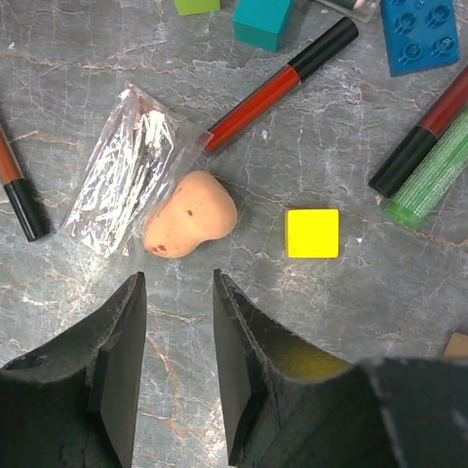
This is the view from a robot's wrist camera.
Question: If a robot asked for the rightmost of the red tube near (284, 80) and the green tube near (416, 199) picked the red tube near (284, 80), did it make a mistake?
Answer: Yes.

Question: If the green tube near (416, 199) were moved slightly rightward in the frame, would it get farther from the yellow block near (313, 224) in the image?
Answer: Yes.

Question: From the camera's view, which side of the gripper is the red tube near (284, 80) not on, left or right?
Answer: Left.

Question: After a vertical cut through the gripper's center, which piece, right or left, should I keep to get rid of the yellow block near (313, 224)?
Answer: Left.

